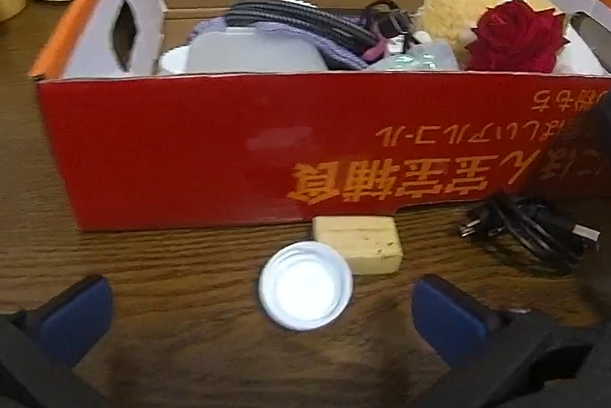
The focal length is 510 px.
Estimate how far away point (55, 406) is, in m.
0.06
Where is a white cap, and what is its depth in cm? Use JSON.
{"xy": [306, 284], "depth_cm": 16.6}
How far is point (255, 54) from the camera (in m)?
0.23
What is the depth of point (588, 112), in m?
0.18
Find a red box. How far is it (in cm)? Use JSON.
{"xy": [189, 149], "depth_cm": 17.4}
